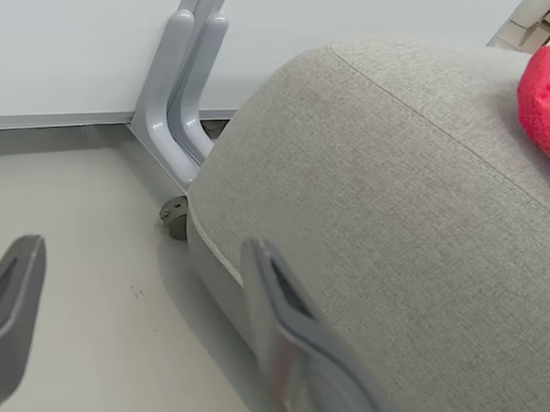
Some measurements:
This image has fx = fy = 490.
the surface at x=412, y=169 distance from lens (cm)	41.7
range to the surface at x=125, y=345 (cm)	51.3
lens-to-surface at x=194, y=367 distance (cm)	54.3
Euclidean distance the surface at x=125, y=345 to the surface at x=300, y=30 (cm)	61.2
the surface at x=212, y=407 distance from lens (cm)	51.6
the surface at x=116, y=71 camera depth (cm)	67.4
